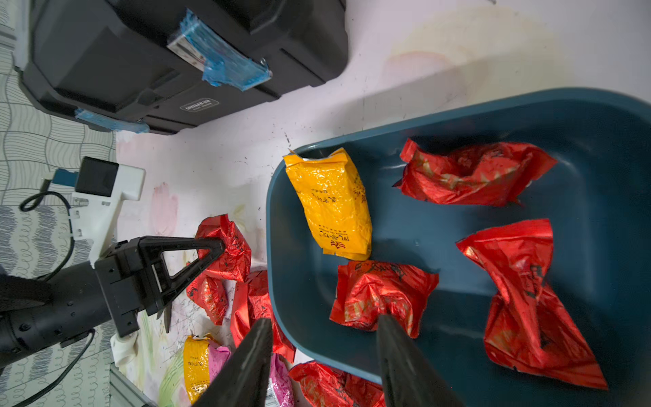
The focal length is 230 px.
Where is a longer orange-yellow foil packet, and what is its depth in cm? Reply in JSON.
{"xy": [331, 208], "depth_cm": 19.4}
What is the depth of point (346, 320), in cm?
19.1
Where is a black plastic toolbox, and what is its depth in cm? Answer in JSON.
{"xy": [105, 70], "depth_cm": 21.6}
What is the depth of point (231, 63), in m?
0.19
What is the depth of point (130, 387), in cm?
53.4
